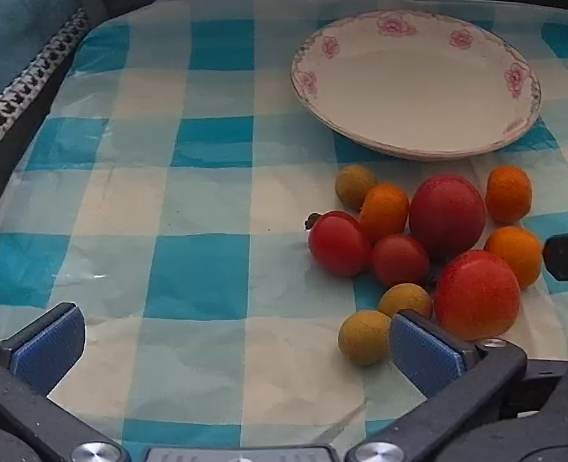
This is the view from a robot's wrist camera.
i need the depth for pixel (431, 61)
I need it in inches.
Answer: approximately 14 inches
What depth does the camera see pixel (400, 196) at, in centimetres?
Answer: approximately 26 centimetres
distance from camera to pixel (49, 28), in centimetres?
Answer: approximately 38 centimetres
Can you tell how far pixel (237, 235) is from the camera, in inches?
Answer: approximately 11 inches
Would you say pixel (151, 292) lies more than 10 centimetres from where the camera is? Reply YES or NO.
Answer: YES
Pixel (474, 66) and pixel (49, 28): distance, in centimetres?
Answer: approximately 38 centimetres
